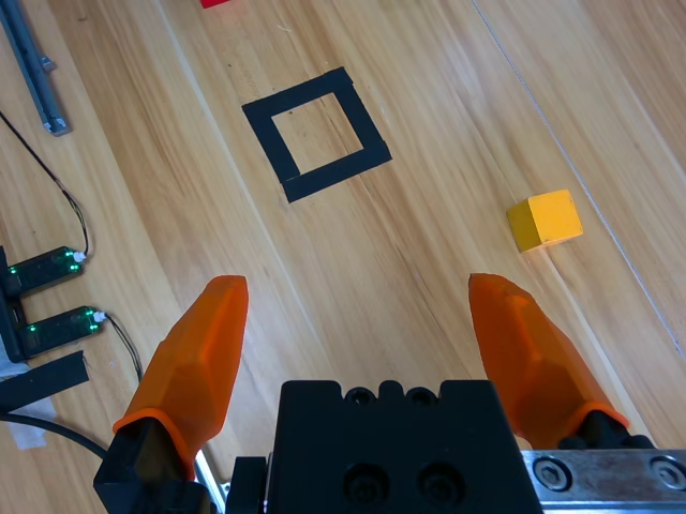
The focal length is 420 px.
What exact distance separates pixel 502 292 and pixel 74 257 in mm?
333

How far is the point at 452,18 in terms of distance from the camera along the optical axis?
0.412 m

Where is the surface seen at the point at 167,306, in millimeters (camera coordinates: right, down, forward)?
(-143, 33, 343)

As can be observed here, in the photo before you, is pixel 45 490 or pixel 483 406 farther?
pixel 45 490

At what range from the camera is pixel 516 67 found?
1.338 feet

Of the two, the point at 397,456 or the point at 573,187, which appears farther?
the point at 573,187

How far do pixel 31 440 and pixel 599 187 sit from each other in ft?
1.731

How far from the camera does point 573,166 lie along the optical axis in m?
0.394

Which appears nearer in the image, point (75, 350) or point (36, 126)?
point (75, 350)

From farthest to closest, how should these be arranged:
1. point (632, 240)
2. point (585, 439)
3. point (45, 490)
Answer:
1. point (632, 240)
2. point (45, 490)
3. point (585, 439)

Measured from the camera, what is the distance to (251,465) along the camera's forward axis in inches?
3.11

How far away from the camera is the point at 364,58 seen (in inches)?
15.62

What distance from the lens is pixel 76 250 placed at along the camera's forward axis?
13.57 inches

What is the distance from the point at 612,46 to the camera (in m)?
0.421

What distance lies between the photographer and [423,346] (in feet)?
1.162

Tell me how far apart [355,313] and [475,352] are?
108mm

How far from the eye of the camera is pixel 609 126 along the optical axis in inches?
15.91

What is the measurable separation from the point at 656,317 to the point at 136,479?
1.436 ft

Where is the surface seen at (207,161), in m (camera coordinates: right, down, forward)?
(-0.119, -0.092, 0.367)

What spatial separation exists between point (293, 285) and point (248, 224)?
0.215ft

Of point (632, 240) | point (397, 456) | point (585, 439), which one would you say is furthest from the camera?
point (632, 240)

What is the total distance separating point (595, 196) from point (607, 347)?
0.139m

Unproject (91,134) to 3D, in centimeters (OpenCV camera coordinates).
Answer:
(-21.9, -11.5, 36.3)
